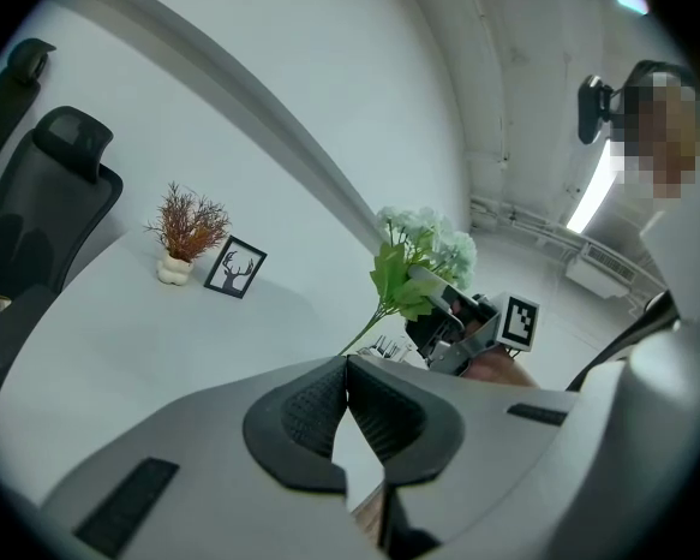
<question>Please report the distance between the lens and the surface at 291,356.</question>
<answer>About 51.7 cm.</answer>
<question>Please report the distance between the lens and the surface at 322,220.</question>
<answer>About 105.8 cm.</answer>
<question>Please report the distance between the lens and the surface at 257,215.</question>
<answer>About 79.3 cm.</answer>
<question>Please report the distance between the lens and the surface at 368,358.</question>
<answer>About 10.2 cm.</answer>
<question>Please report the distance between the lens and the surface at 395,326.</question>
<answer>About 264.9 cm.</answer>
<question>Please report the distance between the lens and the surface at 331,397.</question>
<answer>About 9.1 cm.</answer>
